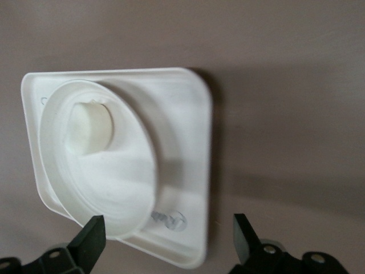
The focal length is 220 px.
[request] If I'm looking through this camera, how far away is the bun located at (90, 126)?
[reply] It's roughly 24.5 centimetres from the lens.
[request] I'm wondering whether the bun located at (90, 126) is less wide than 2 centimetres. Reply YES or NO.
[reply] NO
